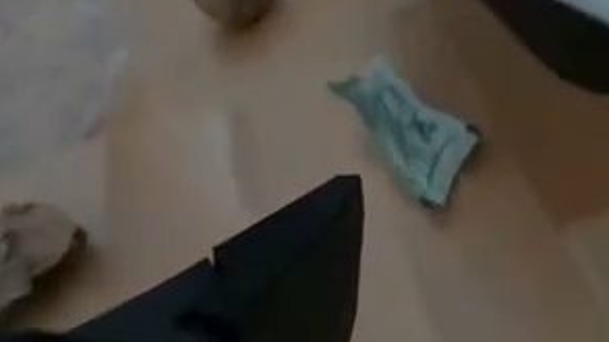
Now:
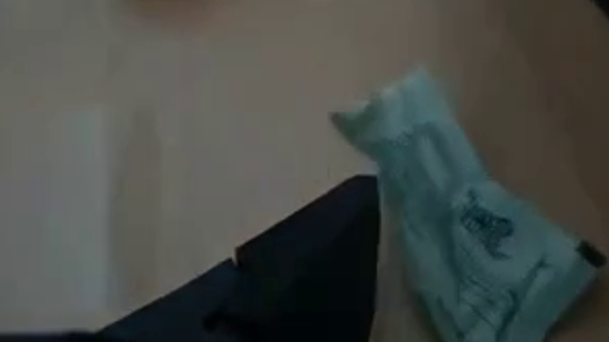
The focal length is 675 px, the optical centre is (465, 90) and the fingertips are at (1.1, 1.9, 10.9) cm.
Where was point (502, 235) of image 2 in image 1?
[431, 130]
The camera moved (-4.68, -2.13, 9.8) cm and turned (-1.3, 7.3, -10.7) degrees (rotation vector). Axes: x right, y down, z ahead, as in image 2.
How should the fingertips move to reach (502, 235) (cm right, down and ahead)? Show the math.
In image 1: (431, 130)
Lens distortion: small
Without the rotation = (431, 130) rotated by (1.3, -7.3, 10.7) degrees = (339, 100)
Shift in x = 339 - 502 = -163 px
Pixels from centre = 339 - 465 = -126 px
Depth = (focal length * move right - pixels from centre * move ahead) / shift = (675 * (-4.68) - (-126) * 9.8) / (-163) = (-3159 - (-1234.8)) / (-163) = -1924.2 / (-163) = 11.8 cm
Right of the camera = (x - centre x) * depth / focal length = (502 - 465) * 11.8 / 675 = 0.6 cm
Down from the camera = (y - centre y) * depth / focal length = (235 - 90) * 11.8 / 675 = 2.5 cm
Offset = (right, down, depth) - fingertips = (0.6, 2.5, 11.8) - (1.1, 1.9, 10.9) = (-0.5, 0.6, 0.9) cm
Would closing now pinch that exact spot? maybe
